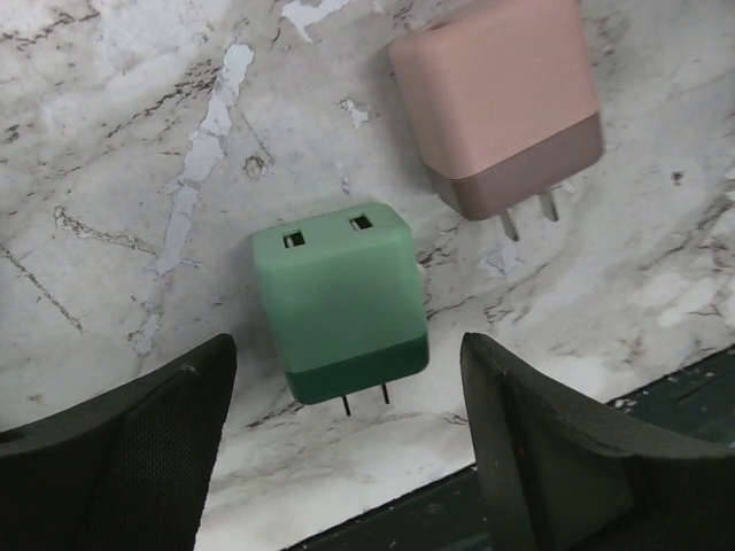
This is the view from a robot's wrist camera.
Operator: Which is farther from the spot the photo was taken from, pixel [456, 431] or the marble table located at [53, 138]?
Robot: pixel [456, 431]
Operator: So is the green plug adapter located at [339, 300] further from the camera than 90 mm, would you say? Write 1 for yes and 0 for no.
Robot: 1
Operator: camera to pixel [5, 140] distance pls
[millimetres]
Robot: 115
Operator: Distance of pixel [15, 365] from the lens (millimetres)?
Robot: 139
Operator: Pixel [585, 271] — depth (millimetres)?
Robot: 175
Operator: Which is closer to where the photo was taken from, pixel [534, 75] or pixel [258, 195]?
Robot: pixel [534, 75]
